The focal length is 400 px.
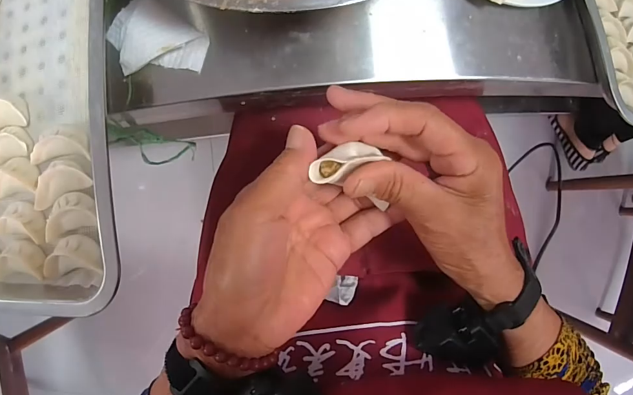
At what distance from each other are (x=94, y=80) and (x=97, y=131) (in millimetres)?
38

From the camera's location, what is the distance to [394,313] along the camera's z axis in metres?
0.281

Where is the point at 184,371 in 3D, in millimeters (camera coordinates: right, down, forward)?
(-75, 104, 210)

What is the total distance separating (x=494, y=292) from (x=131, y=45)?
1.043ft

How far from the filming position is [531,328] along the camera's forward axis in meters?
0.242

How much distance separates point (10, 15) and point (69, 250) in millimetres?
252

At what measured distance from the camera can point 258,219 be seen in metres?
0.202

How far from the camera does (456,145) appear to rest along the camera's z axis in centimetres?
20.0

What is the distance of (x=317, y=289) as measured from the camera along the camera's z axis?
0.232 meters

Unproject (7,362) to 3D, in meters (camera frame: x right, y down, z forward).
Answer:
(-0.499, 0.280, 0.466)

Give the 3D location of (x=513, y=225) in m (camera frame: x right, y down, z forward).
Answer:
(0.211, 0.029, 0.385)

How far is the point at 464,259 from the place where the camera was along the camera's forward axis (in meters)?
0.220

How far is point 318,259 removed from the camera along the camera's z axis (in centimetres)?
24.2

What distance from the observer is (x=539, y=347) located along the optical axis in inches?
9.75

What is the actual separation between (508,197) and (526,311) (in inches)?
7.55

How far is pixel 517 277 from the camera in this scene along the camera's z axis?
23.2cm
